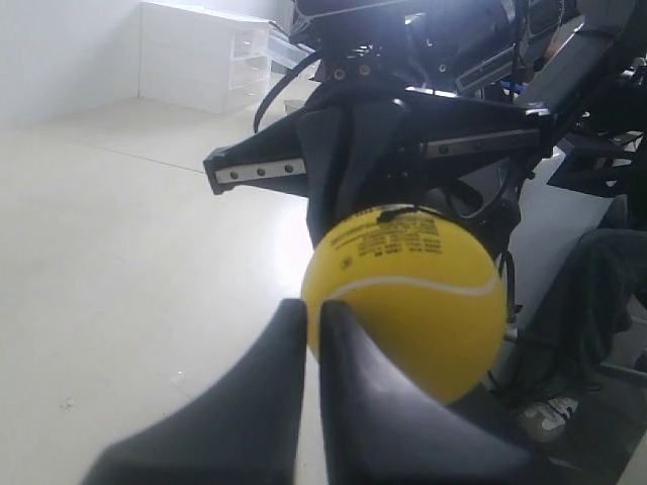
I want to know how far point (29, 333) is from point (546, 400). Measure in cm. Reply in plain English.
=> Going straight from point (29, 333) to point (546, 400) covers 141.4cm.
Which is nearest the camera out of point (480, 198) and point (206, 262)? Reply in plain English.
=> Of point (480, 198) and point (206, 262), the one in front from the camera's view is point (480, 198).
I'm trying to figure out if point (578, 149) or point (73, 102) is closer to the camera. Which? Reply in plain English.
=> Between point (578, 149) and point (73, 102), the one more in the foreground is point (73, 102).
Please report the distance between the lens and point (80, 235). Measure in cm. Reply in plain English.
=> Point (80, 235) is at a depth of 61.9cm.
